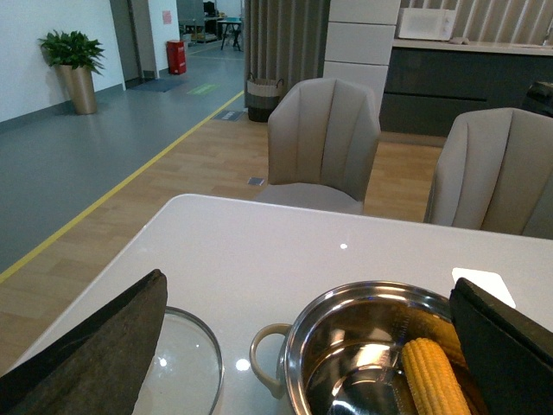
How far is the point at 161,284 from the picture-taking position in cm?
9.6

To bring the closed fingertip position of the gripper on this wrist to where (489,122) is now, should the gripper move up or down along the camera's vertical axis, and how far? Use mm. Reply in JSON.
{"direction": "up", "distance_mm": 304}

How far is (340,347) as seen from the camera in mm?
411

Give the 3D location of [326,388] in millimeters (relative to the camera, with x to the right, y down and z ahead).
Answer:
(58, 203, 395)

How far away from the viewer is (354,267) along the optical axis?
659 millimetres

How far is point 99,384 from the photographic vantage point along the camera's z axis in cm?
6.9

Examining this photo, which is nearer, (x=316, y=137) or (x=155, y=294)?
(x=155, y=294)

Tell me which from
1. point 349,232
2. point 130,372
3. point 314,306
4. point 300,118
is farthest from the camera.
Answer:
point 300,118

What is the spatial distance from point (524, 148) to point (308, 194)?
2.560ft

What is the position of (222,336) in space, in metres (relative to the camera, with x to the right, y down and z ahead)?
(-0.080, 0.185, 0.510)

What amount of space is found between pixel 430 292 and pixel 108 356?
400mm

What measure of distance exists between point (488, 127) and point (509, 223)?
1.078 feet

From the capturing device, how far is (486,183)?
3.628 feet

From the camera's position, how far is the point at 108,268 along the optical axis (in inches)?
24.88

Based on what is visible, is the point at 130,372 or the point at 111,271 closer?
the point at 130,372

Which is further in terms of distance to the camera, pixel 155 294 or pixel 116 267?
pixel 116 267

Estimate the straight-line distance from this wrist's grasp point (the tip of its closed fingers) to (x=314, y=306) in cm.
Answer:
29.3

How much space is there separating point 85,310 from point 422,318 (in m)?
0.494

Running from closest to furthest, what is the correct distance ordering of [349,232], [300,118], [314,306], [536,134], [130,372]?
1. [130,372]
2. [314,306]
3. [349,232]
4. [536,134]
5. [300,118]

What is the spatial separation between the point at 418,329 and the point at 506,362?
35.6 centimetres

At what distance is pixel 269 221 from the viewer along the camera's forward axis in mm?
784

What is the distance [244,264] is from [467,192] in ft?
2.734

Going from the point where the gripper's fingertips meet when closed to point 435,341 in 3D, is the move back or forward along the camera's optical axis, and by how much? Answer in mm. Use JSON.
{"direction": "forward", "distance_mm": 292}

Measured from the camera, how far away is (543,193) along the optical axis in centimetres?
106.3

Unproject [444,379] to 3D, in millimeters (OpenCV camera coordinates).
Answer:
(178, 178, 362)

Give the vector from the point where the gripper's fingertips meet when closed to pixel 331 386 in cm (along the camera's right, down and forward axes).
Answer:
(5.5, 18.1, 29.8)

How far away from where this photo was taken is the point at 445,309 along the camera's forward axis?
38.6cm
